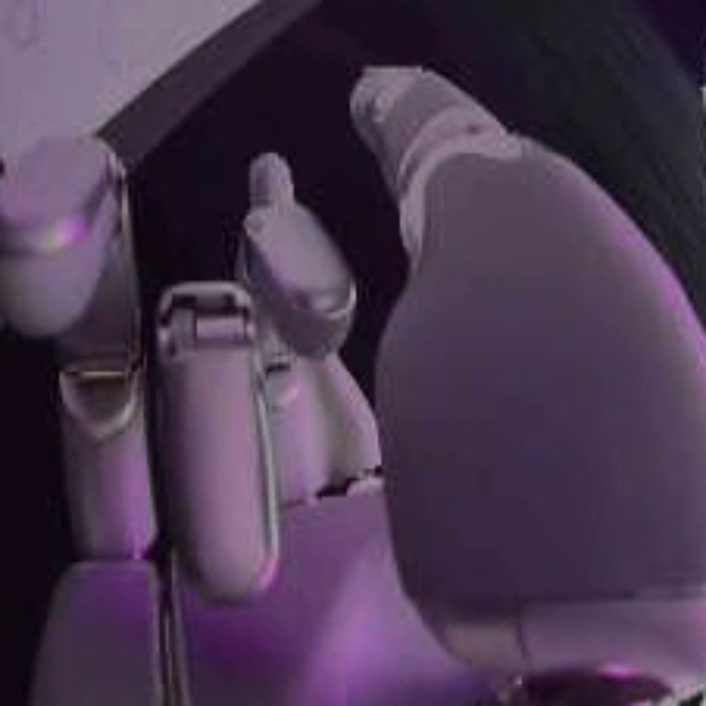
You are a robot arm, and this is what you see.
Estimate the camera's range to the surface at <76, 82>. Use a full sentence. The surface at <76, 82> appears at a camera distance of 152 millimeters.
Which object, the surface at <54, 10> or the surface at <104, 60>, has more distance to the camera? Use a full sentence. Of the surface at <54, 10> and the surface at <104, 60>, the camera is farther from the surface at <104, 60>.
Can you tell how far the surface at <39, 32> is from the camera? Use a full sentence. The surface at <39, 32> lies at roughly 112 millimeters from the camera.
